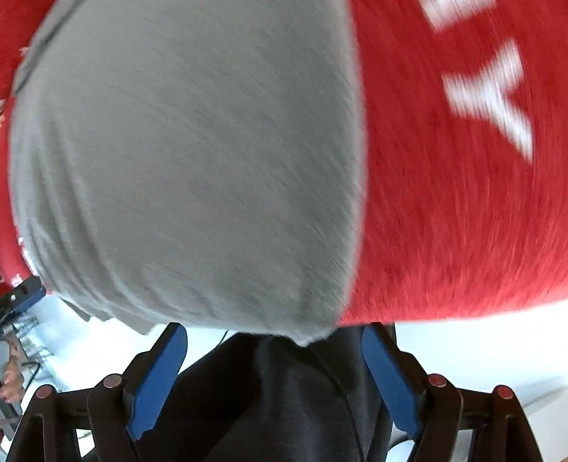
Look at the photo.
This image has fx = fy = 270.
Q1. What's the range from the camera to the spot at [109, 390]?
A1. 60 millimeters

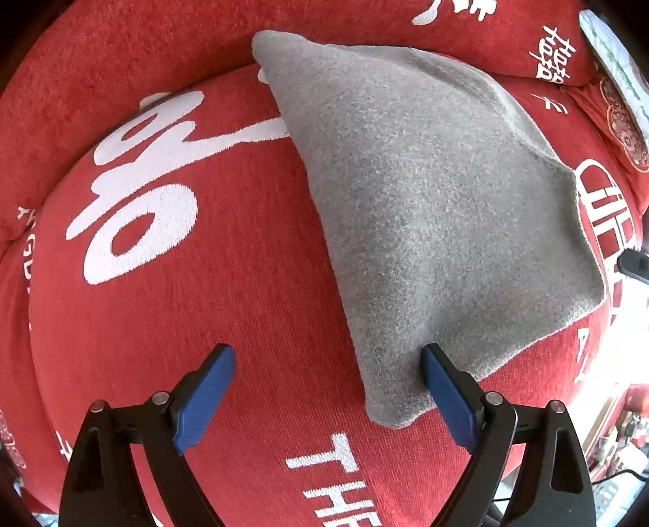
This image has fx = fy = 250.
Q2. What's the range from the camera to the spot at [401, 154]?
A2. 120 millimeters

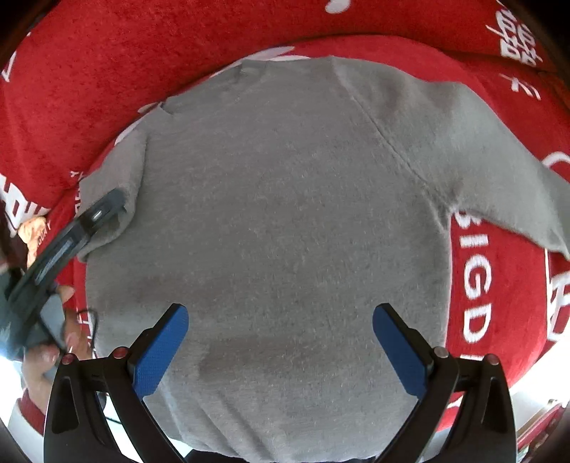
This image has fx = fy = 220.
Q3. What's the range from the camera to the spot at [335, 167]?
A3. 181 millimeters

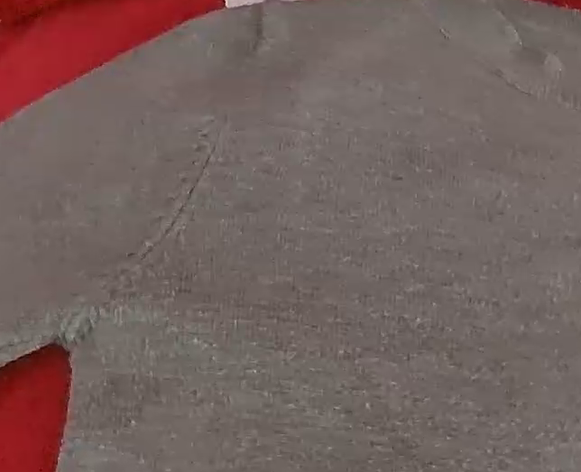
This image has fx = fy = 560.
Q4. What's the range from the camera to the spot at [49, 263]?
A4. 217 millimeters

